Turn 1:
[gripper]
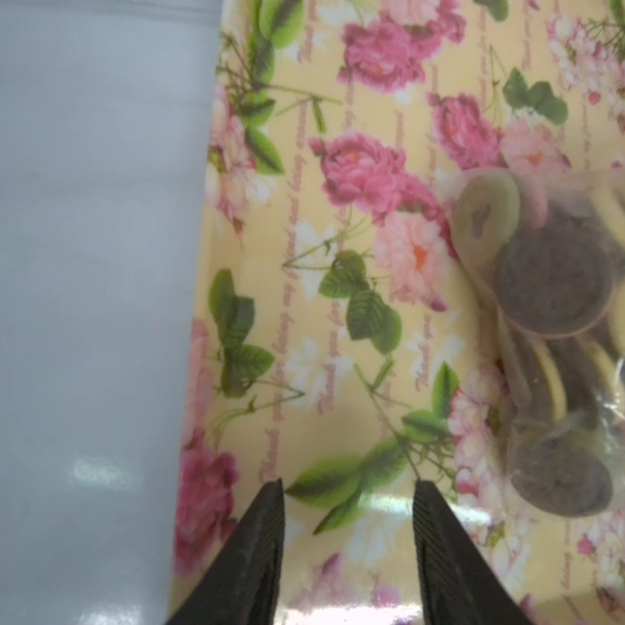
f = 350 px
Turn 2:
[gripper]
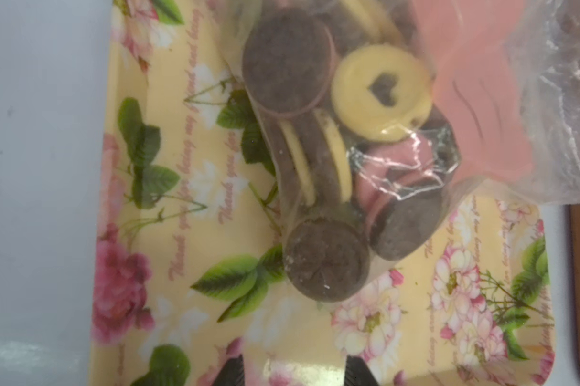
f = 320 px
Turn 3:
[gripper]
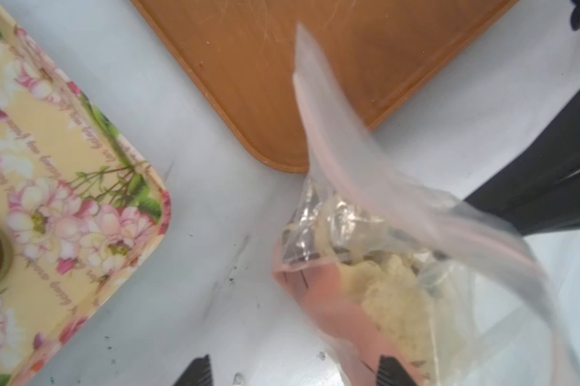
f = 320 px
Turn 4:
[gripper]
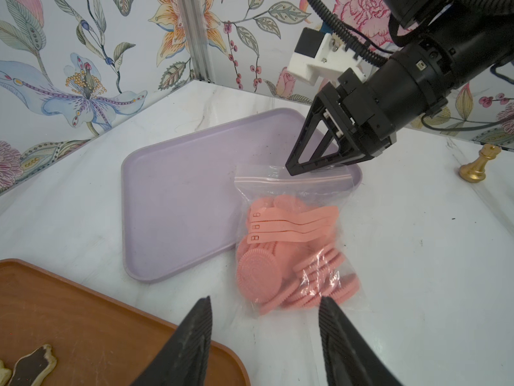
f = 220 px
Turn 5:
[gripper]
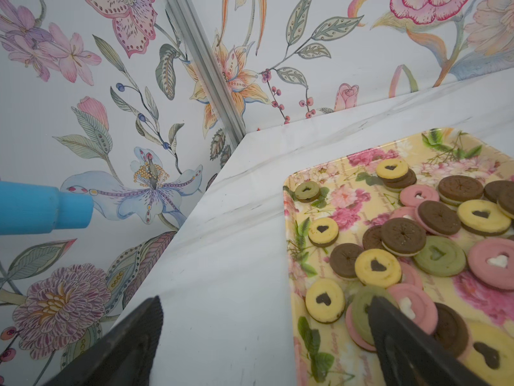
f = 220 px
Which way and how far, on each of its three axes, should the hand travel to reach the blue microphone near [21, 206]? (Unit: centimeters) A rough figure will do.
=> 16 centimeters to the left, then 1 centimeter up, then 6 centimeters forward
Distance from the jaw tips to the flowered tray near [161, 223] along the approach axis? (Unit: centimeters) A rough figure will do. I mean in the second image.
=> Around 4 centimeters
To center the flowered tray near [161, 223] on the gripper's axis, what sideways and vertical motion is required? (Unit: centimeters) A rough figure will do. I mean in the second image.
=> 5 centimeters to the left, then 3 centimeters up
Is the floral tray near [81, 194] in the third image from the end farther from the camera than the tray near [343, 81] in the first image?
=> Yep
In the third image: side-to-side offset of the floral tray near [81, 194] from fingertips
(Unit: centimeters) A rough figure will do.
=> 10 centimeters to the left
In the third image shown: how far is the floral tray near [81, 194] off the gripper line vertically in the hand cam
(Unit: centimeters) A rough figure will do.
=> 2 centimeters up
